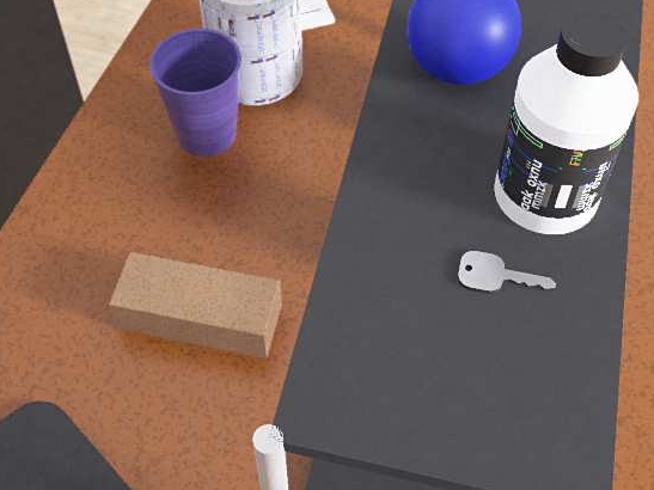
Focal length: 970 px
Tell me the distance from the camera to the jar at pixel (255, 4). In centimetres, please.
78.3
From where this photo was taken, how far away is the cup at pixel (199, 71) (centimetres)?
84.7
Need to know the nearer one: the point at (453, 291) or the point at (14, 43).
point at (453, 291)
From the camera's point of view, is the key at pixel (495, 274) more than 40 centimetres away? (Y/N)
Y.
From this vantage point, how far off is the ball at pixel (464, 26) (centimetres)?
54.1
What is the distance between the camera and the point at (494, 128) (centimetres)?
57.4
